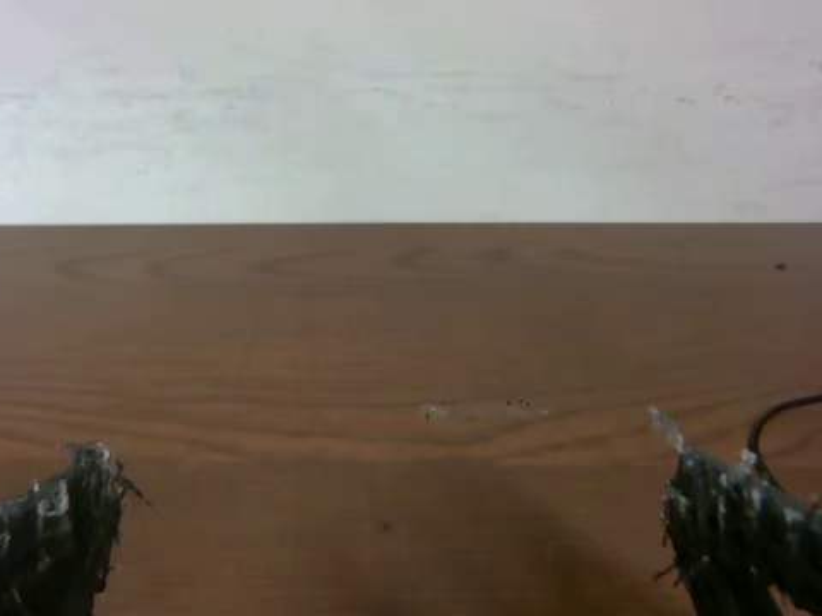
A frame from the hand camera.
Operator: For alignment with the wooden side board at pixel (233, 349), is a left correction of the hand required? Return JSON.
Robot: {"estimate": true}
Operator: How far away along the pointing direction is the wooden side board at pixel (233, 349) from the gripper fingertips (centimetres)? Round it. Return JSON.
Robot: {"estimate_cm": 29}
